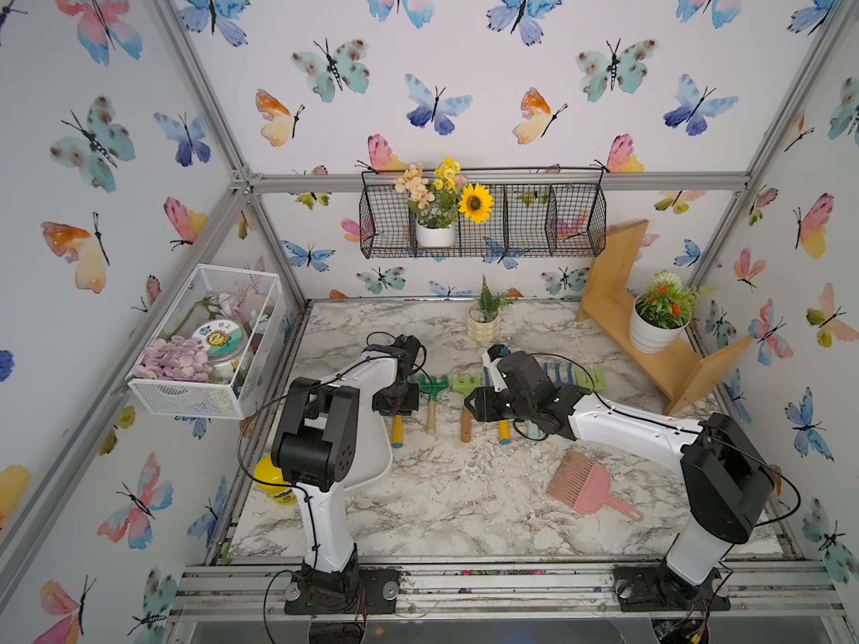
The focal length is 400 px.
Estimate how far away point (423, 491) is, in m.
0.880
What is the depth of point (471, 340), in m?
1.140
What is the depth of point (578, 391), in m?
0.650
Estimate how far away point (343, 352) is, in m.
1.111
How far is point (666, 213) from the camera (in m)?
1.043
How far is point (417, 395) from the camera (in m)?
0.906
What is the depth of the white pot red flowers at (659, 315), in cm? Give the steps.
Edge pixels: (636, 348), (682, 282)
Real span ≈ 18.3 cm
Span in pixels = √((682 − 636)² + (348 − 282)²) = 80 px
Depth = focal length × real span ÷ span in pixels = 400 × 18.3 ÷ 80 = 91.5 cm
